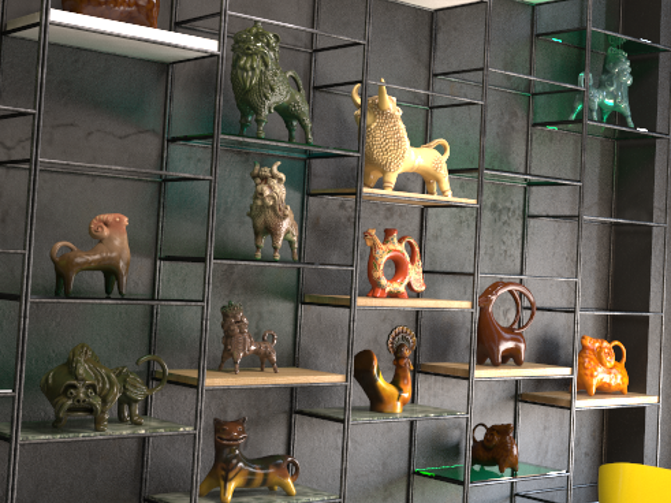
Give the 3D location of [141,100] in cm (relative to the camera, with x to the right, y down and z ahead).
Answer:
(-54, -42, 344)

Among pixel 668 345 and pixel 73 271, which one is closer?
pixel 73 271

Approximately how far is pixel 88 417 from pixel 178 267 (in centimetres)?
48

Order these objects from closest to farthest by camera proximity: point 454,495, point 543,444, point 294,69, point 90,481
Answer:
point 90,481
point 294,69
point 454,495
point 543,444

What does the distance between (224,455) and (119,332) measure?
447 mm

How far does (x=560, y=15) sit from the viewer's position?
4497 mm

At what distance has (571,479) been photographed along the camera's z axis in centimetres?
418

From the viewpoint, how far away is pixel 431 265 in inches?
162

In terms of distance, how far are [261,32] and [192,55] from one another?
0.71 ft

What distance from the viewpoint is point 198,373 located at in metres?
3.26

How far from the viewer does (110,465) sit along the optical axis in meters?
3.41

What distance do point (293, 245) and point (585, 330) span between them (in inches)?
61.2

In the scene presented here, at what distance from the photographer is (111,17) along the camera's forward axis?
10.4 ft

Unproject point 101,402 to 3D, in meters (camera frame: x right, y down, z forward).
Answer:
(-0.58, 0.38, 3.12)

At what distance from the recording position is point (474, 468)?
13.7 ft

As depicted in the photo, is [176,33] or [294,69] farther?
[294,69]

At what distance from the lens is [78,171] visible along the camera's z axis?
3321 millimetres

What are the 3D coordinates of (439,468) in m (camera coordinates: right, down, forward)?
(0.36, 0.74, 4.13)

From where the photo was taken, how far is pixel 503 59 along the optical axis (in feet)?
14.1

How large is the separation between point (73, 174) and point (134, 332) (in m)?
0.47

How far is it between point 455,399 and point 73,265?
5.22 ft

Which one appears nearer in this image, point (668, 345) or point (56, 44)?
point (56, 44)

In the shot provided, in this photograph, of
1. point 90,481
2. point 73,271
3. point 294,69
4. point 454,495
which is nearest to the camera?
point 73,271
